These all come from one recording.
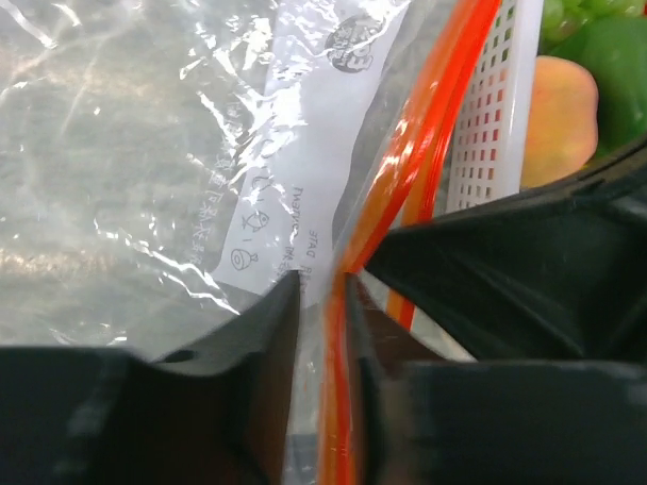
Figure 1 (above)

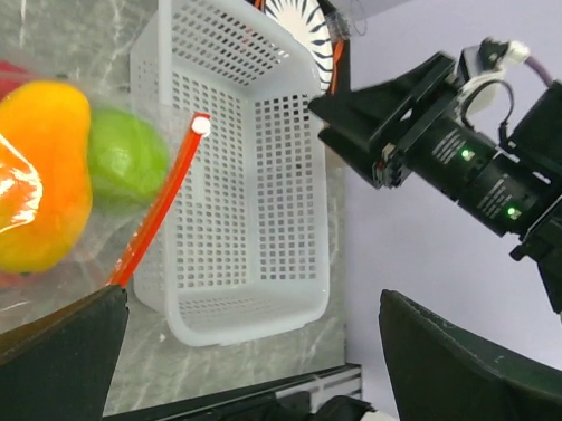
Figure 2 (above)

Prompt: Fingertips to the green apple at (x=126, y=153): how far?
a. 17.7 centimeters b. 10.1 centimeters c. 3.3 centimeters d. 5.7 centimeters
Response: a

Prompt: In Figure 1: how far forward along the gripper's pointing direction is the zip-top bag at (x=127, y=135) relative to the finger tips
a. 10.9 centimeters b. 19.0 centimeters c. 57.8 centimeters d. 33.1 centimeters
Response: a

